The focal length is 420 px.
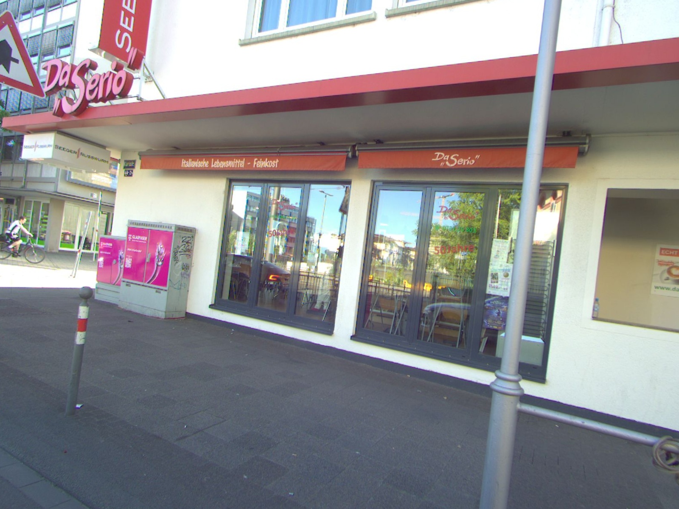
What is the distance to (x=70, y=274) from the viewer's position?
15.2 meters

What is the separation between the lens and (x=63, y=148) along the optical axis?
857cm

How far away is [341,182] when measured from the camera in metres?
6.80

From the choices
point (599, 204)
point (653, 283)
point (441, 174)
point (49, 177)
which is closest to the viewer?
point (599, 204)

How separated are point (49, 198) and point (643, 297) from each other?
28206mm

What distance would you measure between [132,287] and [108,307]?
69cm

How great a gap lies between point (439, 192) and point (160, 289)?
208 inches

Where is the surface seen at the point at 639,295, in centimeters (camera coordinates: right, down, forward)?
(456, 60, 644)

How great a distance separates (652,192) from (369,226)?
3530 millimetres

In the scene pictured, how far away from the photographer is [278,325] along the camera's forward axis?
23.2ft

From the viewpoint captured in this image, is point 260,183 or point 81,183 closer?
point 260,183

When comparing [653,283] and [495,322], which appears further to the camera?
[653,283]

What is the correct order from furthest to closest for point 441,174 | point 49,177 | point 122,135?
point 49,177
point 122,135
point 441,174

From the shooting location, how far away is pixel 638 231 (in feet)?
21.4

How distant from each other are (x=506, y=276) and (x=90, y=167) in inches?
341

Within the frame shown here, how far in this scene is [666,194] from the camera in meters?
4.95

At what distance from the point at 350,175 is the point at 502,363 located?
3.44 m

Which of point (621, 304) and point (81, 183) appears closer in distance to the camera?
point (621, 304)

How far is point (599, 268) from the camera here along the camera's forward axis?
5.01 m

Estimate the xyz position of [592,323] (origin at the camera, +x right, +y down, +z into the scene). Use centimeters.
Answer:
(298, 78, 498)

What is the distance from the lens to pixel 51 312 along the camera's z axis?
23.6 feet

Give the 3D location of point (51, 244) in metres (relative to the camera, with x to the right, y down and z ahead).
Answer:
(-16.75, -0.58, 24.09)

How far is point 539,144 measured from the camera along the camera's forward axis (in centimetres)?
204
